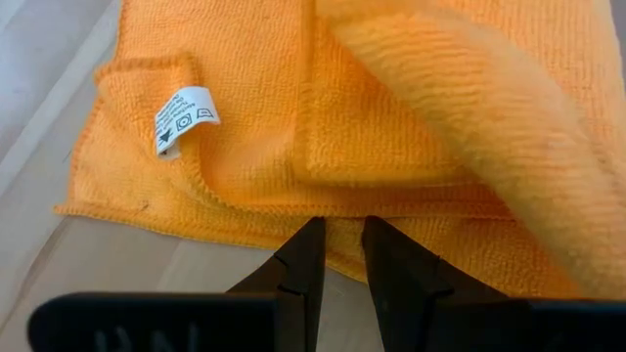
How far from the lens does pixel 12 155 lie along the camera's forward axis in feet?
0.44

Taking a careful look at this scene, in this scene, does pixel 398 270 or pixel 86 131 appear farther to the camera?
pixel 86 131

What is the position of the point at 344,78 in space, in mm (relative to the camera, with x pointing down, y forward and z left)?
(-33, 103, -9)

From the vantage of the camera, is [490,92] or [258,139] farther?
[258,139]

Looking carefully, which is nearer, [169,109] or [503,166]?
[503,166]

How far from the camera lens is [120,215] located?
12.0cm

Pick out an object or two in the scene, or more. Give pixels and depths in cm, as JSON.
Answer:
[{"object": "orange towel", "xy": [411, 127], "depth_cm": 9.5}]

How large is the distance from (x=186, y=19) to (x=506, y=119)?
129 millimetres

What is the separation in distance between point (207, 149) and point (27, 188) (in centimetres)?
8.1

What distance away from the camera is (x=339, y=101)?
0.337 ft

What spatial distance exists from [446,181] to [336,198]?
3.5 centimetres

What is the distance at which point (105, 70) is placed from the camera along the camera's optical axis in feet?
0.44

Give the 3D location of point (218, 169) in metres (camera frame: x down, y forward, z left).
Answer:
(-0.004, 0.116, 0.035)

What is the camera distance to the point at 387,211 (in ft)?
0.35

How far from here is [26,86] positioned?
0.470ft

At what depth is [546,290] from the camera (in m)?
0.10

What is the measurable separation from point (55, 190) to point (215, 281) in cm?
8.0

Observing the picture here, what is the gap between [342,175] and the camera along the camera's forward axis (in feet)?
0.32
